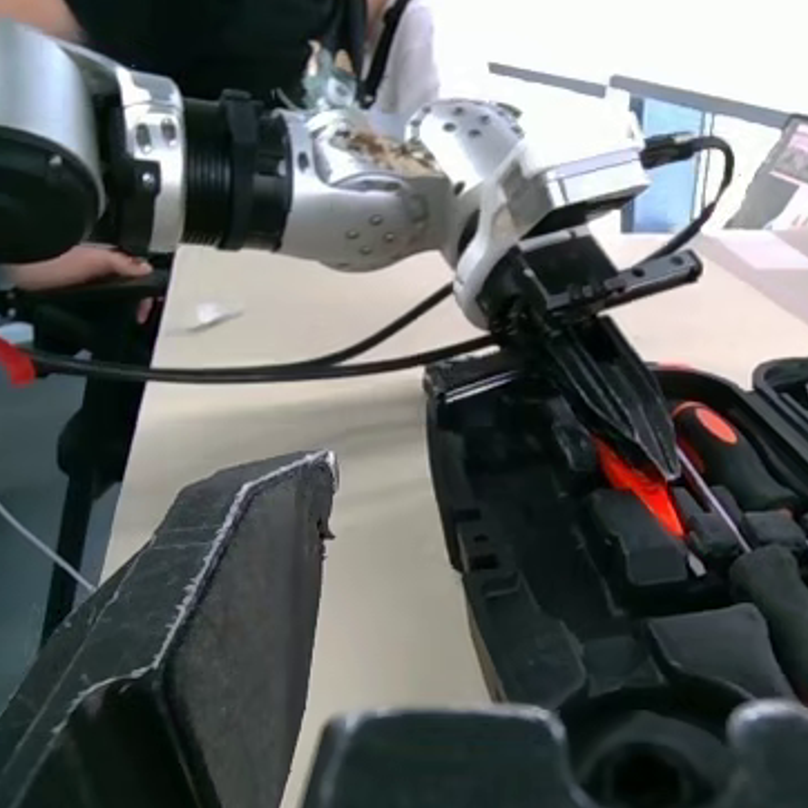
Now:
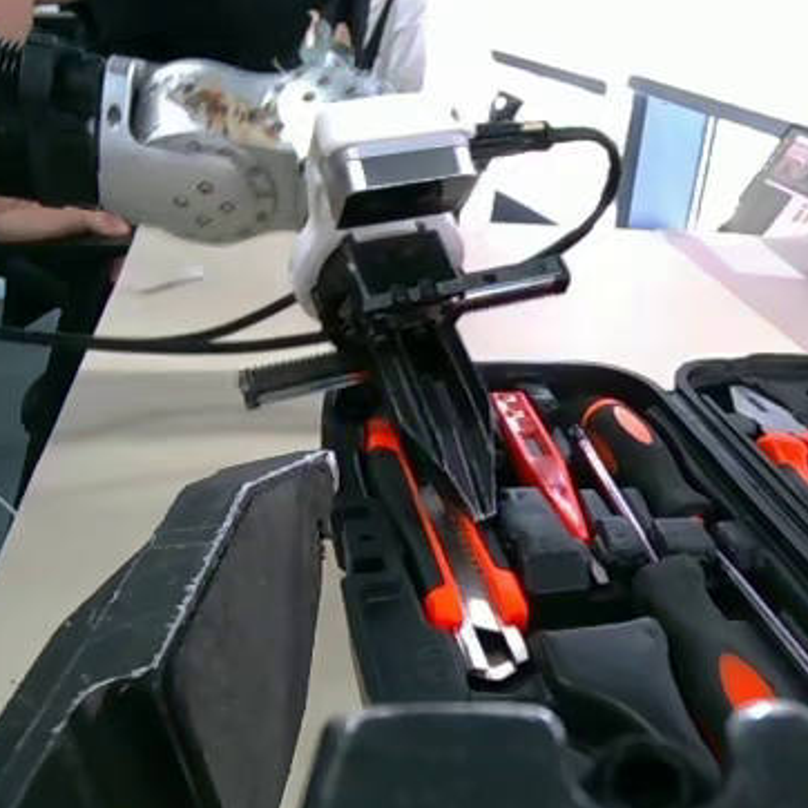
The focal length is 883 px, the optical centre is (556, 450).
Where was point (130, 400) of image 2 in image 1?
[217, 437]
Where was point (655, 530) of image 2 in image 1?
[745, 523]
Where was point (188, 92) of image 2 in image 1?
moved
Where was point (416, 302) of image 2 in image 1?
moved
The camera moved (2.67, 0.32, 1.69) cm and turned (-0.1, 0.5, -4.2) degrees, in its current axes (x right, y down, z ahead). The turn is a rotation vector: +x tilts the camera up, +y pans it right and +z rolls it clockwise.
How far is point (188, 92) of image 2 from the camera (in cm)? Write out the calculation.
In image 1: it moved, so can't triangulate
Estimated depth ≈ 32.1 cm
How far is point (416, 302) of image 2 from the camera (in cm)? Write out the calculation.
In image 1: it moved, so can't triangulate
Estimated depth ≈ 29.6 cm
